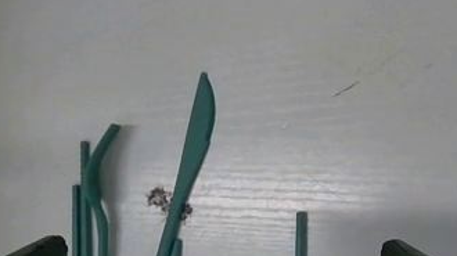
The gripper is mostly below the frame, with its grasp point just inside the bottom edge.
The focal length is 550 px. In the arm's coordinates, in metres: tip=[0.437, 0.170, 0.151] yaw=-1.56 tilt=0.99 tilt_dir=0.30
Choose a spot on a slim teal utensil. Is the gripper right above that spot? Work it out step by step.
Slim teal utensil: at (200, 126)
Going straight down, the gripper lands at: (337, 235)
Gap right in the picture ≈ -0.074 m
Gap up in the picture ≈ 0.057 m
Picture right, in the arm's axes = (cos(yaw), sin(yaw)) = (cos(-1.56), sin(-1.56)) = (0.011, -1.000)
Picture up, in the arm's axes = (-sin(yaw), cos(yaw)) = (1.000, 0.011)
Move = gap right · picture right + gap up · picture up = -0.074 · (0.011, -1.000) + 0.057 · (1.000, 0.011) = (0.056, 0.075) m
Goal = tip + move = (0.437, 0.170) + (0.056, 0.075) = (0.493, 0.245) m
Length of the move = √(0.056² + 0.075²) = 0.094 m
Lined up (within 0.02 m)? 0.094 ≥ 0.02, so no
